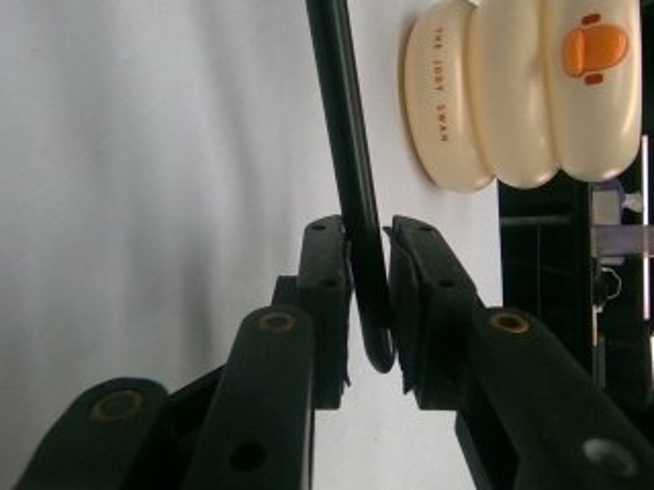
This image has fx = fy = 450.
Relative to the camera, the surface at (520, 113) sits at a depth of 19 cm.
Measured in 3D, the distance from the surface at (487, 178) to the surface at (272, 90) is 14 cm.
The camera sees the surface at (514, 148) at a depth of 20 cm.
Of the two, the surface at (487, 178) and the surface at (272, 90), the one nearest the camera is the surface at (272, 90).
